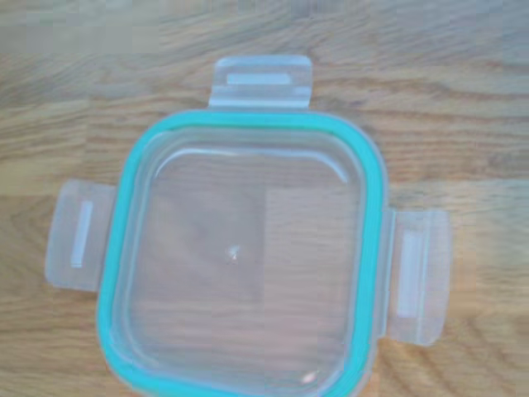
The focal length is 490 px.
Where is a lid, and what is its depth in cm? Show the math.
Position in the image: (249, 276)
Endpoints: (121, 179), (388, 295)
Size in the image = √((388 − 121)² + (295 − 179)²) = 291 px
Real size ≈ 13.4 cm
Distance = focal length × real size ÷ size in the image = 490 × 13.4 ÷ 291 = 22.6 cm
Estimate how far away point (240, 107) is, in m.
0.231
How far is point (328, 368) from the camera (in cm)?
20.2
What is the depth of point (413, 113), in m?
0.214
